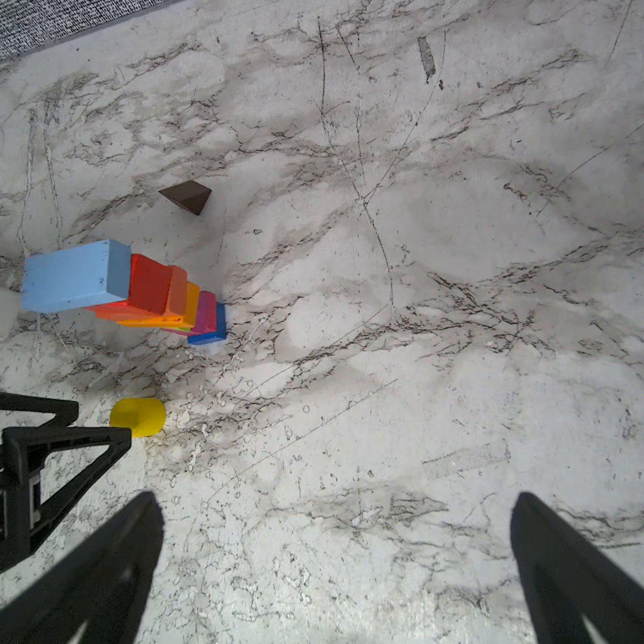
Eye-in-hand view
Which way must the camera pan, right or left, for the light blue block seen at <82, 276> to arrive at the middle of the frame?
Answer:
left
If the two objects were slid sideways until they lined up along the camera's line of sight, which would block the other from view, the light blue block seen at <82, 276> or the dark brown block seen at <189, 193>?
Answer:
the light blue block
If the gripper slid straight sideways into the light blue block seen at <82, 276>, which side of the light blue block seen at <82, 276>, as the camera sees it, would not take the hit, left or right?
Answer:
left
If the dark brown block seen at <189, 193> were moved to exactly where the light blue block seen at <82, 276> is, would it look bigger in the photo?
Answer:
yes
Which half of the photo would you search to find the yellow cylinder seen at <139, 414>, right or left?
Answer:
left
Which way should the wrist camera pan, right or left, to bring the yellow cylinder seen at <139, 414> to the middle of the image?
Answer:
left
